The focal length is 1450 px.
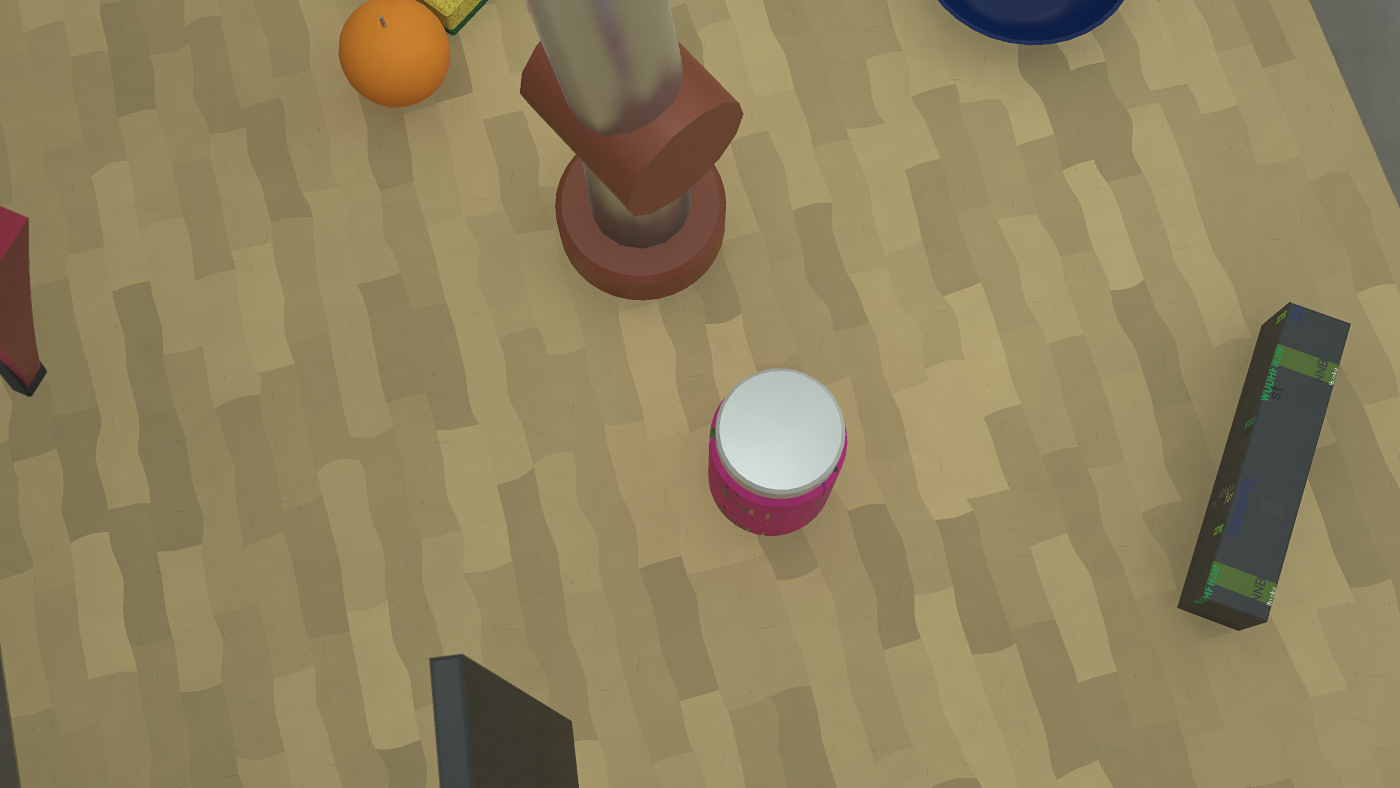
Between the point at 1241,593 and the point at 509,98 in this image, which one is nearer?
the point at 1241,593

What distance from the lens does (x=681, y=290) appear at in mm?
860

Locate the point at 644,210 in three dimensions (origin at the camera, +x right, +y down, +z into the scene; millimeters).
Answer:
(-28, -92, 728)

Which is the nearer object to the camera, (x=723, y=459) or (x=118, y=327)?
(x=723, y=459)

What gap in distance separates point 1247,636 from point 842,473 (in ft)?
0.796

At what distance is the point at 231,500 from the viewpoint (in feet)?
2.721

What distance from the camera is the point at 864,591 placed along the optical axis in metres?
0.816

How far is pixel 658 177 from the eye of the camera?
70.6 cm

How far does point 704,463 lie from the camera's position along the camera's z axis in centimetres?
83.6

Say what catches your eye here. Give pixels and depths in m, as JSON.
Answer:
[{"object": "jar", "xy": [775, 451], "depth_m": 0.724}]

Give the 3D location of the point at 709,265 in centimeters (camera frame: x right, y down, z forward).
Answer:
(0.6, -7.6, 86.0)

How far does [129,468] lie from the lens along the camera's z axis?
2.737ft

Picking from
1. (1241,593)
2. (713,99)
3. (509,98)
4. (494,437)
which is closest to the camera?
(713,99)

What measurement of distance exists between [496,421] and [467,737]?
0.509m

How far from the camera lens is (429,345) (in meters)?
0.855

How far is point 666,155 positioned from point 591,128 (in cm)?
3.8

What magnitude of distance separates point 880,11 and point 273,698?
1.806 ft

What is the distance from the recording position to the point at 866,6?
916 mm
